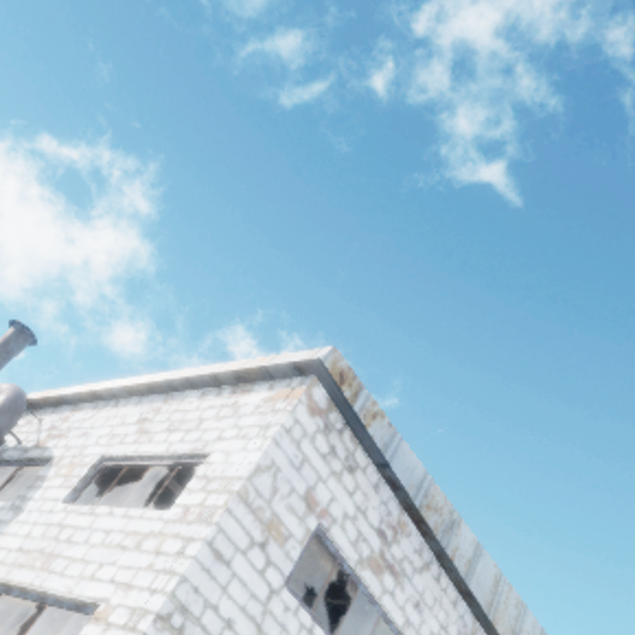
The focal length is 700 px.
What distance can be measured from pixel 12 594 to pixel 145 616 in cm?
339

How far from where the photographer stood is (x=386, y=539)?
36.0 ft

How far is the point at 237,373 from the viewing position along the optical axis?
438 inches

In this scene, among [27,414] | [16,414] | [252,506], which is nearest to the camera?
[252,506]

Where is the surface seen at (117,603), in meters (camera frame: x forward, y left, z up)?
(8.10, 2.42, -3.52)

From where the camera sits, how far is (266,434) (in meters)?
9.57

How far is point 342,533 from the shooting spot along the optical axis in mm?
10186

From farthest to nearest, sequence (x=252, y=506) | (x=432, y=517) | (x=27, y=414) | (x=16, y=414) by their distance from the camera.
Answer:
(x=27, y=414), (x=16, y=414), (x=432, y=517), (x=252, y=506)

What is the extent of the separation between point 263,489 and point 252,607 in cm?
151

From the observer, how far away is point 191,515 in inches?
348

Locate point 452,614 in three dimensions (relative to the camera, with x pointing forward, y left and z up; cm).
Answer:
(1208, -240, -542)

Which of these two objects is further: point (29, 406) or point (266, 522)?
point (29, 406)

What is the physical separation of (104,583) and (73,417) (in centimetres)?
598

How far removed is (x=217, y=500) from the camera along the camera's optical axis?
29.0 ft

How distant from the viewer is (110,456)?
11.6 m

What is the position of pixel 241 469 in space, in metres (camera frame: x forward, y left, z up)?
(9.15, 1.01, -2.11)

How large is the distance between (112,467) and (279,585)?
4041 millimetres

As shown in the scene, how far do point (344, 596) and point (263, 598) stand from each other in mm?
6864

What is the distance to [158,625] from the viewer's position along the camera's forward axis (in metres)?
7.58

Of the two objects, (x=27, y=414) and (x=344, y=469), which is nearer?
(x=344, y=469)

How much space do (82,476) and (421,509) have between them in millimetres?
5699

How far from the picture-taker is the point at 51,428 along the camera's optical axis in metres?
14.1

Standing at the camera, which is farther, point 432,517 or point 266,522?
point 432,517
